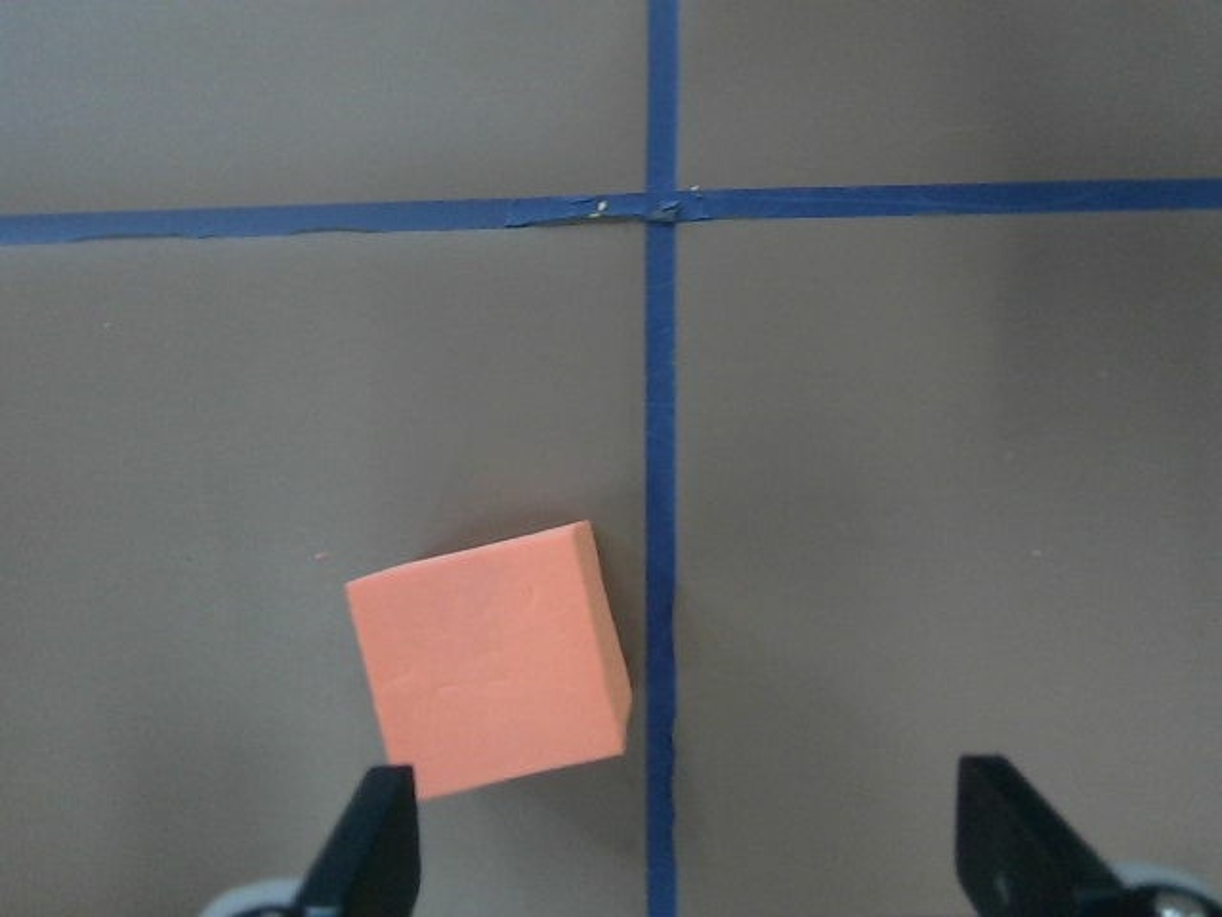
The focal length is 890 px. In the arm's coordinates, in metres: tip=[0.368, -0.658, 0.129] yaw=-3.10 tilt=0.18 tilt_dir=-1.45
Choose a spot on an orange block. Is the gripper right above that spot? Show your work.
Orange block: pixel (489, 644)
Going straight down, the gripper lands at: (662, 667)
Error right in the picture ≈ -0.046 m
Error up in the picture ≈ 0.016 m
Picture right, in the arm's axes = (cos(yaw), sin(yaw)) = (cos(-3.10), sin(-3.10)) = (-0.999, -0.042)
Picture up, in the arm's axes = (-sin(yaw), cos(yaw)) = (0.042, -0.999)
Move = error right · picture right + error up · picture up = -0.046 · (-0.999, -0.042) + 0.016 · (0.042, -0.999) = (0.047, -0.014) m
Target = tip + move = (0.368, -0.658) + (0.047, -0.014) = (0.415, -0.672) m
Length of the move = √(0.047² + (-0.014)²) = 0.049 m
Lined up (within 0.02 m)? 0.049 ≥ 0.02, so no
